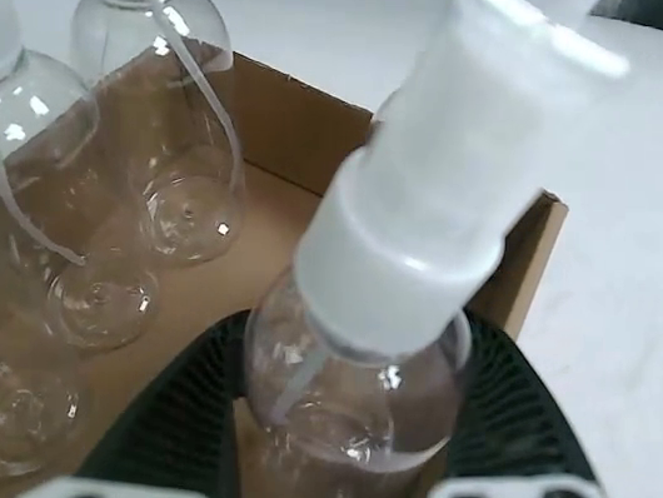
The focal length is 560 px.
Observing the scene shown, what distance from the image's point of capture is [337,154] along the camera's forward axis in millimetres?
218

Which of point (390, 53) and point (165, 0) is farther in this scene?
point (390, 53)

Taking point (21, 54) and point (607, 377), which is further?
point (607, 377)

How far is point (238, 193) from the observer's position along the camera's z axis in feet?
0.730

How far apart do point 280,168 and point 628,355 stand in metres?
0.156

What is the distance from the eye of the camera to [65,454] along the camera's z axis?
173 millimetres

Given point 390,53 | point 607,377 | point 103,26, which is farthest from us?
point 390,53

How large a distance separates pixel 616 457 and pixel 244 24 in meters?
0.271

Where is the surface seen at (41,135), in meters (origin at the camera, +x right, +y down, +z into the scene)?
(-0.066, -0.026, 0.132)

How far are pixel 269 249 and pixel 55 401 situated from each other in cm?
8.9

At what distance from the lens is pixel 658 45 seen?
0.330 meters

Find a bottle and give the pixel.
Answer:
(403,277)

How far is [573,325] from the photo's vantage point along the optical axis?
0.706 feet

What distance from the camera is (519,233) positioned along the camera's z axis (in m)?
0.188

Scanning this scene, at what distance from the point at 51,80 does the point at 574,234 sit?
0.205 metres

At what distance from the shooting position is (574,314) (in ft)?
0.716

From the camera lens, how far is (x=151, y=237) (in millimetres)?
210

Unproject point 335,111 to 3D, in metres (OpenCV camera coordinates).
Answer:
(0.002, -0.049, 0.204)
